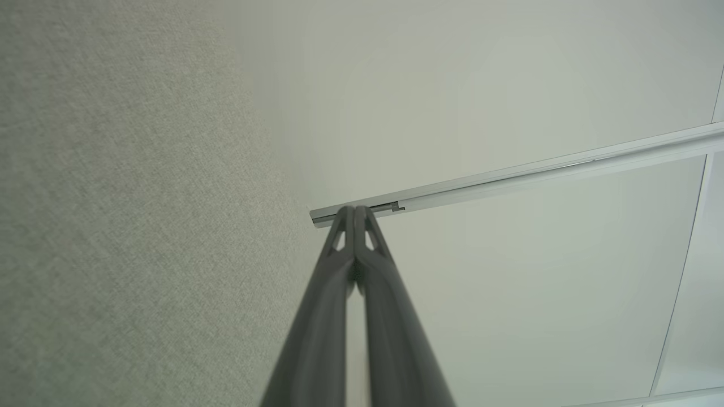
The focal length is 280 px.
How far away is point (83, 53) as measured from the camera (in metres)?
0.15

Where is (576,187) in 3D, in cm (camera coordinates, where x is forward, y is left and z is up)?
(69.5, -55.2, 1.9)

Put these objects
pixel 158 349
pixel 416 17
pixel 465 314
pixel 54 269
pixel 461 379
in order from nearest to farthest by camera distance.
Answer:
1. pixel 54 269
2. pixel 158 349
3. pixel 416 17
4. pixel 465 314
5. pixel 461 379

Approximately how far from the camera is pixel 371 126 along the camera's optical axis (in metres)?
0.68

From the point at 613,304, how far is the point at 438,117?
0.79 metres

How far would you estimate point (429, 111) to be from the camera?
65.0cm

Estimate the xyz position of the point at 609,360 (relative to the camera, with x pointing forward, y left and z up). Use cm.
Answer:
(88.8, -84.0, -56.2)

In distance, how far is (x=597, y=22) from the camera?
542 mm

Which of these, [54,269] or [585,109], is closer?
[54,269]

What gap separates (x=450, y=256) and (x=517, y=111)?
16.94 inches

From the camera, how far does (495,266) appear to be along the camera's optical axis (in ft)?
2.68

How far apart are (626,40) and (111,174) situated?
2.837 feet

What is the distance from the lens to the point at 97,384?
0.421 ft

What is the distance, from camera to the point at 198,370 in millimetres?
183

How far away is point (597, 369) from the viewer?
91.0cm

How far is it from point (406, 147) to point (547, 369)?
0.94 metres

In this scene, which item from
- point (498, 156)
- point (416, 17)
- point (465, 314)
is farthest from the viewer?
point (465, 314)

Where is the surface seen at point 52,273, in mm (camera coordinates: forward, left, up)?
(120, 143, -36)

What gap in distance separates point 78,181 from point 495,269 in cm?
90.6

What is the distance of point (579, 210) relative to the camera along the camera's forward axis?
0.72 meters

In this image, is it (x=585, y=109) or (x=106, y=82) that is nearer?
(x=106, y=82)

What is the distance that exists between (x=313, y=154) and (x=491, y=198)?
0.48m

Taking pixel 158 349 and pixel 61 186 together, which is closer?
pixel 61 186
